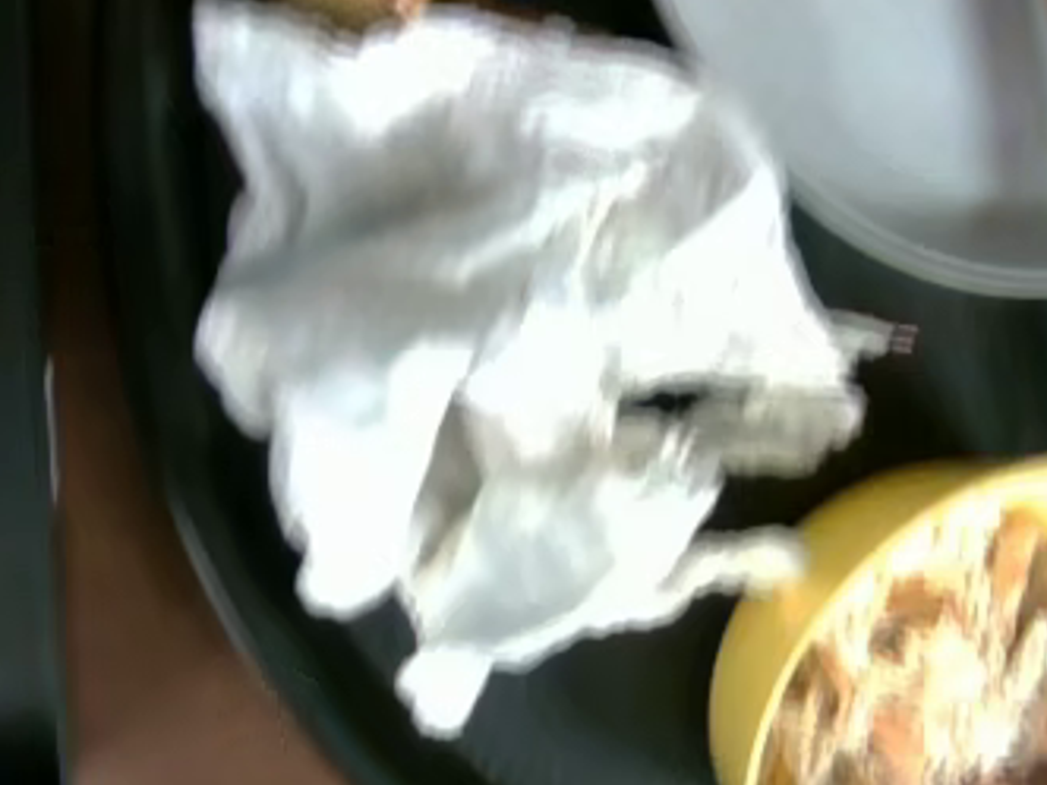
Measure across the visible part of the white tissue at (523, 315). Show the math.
True size ≈ 10.4 cm
Endpoints: (393, 29), (663, 620)
Size in the image = √((663 − 393)² + (620 − 29)²) = 650 px
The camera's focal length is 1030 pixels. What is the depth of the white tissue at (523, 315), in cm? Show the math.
Distance from the camera = focal length × true size / size in the image = 1030 × 10.4 / 650 = 16.5 cm
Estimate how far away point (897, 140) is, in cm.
20.7
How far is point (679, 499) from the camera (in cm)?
16.6
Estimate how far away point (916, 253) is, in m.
0.197
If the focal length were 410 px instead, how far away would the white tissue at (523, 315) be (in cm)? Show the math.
Distance from the camera = focal length × true size / size in the image = 410 × 10.4 / 650 = 6.6 cm
